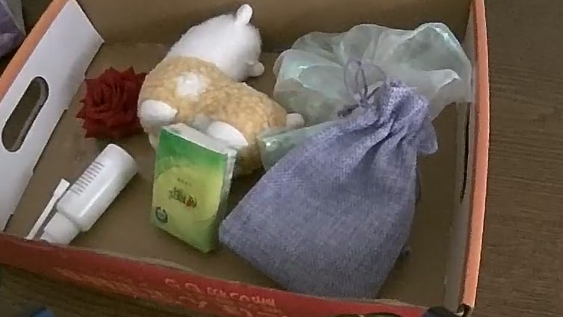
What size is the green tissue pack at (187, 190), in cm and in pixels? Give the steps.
Physical span ≈ 6.7 cm
Edges: (177, 237), (201, 132)
Span in the image = √((201 - 177)² + (237 - 132)²) = 108 px
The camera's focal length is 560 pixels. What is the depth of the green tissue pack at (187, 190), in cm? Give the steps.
Distance from the camera = focal length × physical span / span in the image = 560 × 6.7 / 108 = 34.7 cm
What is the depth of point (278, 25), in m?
0.411
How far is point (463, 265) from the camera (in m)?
0.240
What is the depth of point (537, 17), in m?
0.401
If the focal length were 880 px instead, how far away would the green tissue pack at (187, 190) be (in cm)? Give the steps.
Distance from the camera = focal length × physical span / span in the image = 880 × 6.7 / 108 = 54.6 cm
